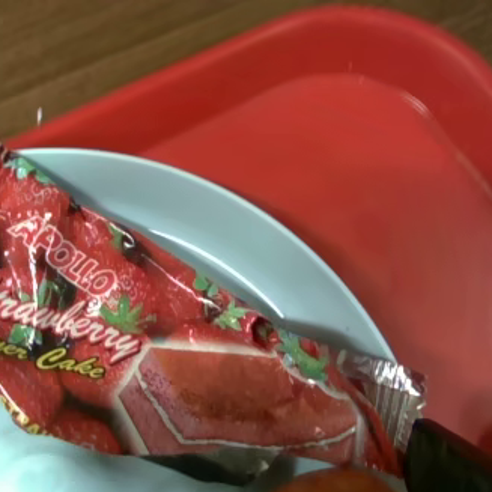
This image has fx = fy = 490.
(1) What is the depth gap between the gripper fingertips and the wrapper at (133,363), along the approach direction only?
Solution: 2.0 centimeters along the approach axis.
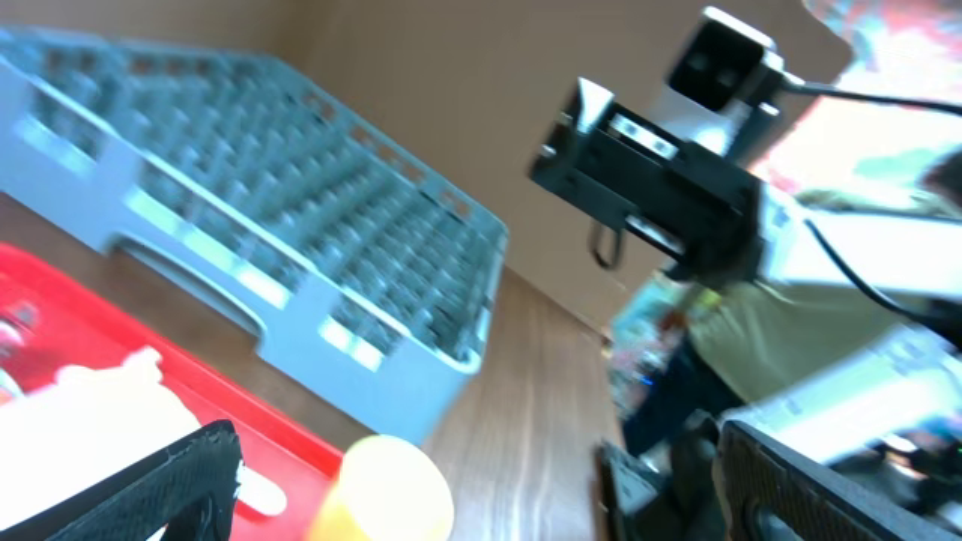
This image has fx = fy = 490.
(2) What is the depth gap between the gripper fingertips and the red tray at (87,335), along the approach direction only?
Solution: 21.7 centimeters along the approach axis.
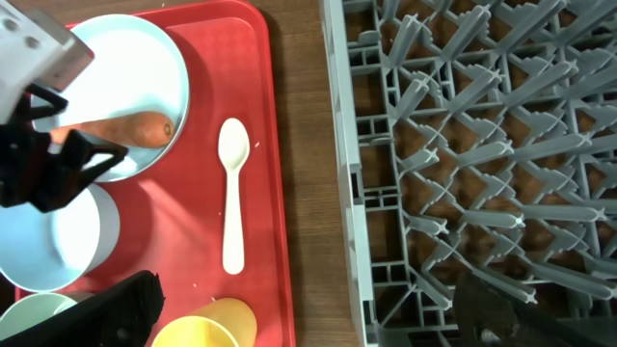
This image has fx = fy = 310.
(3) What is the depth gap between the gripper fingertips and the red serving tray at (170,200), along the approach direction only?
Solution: 22.0 centimeters along the approach axis.
